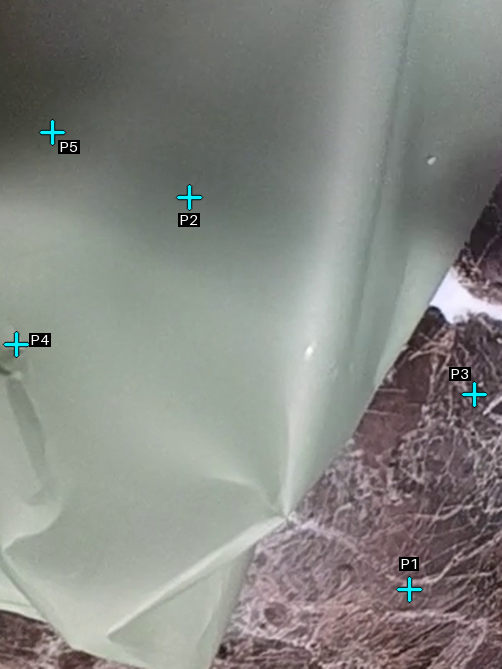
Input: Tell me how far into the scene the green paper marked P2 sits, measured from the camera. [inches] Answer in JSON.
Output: {"estimate_in": 3.0}
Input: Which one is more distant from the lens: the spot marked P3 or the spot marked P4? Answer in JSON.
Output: {"estimate": "spot marked P3"}
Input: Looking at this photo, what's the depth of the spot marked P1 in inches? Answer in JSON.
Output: {"estimate_in": 5.1}
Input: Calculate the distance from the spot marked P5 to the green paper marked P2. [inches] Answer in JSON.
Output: {"estimate_in": 1.0}
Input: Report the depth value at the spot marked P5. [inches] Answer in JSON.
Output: {"estimate_in": 3.1}
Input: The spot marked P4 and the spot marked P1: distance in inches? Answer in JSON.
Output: {"estimate_in": 4.5}
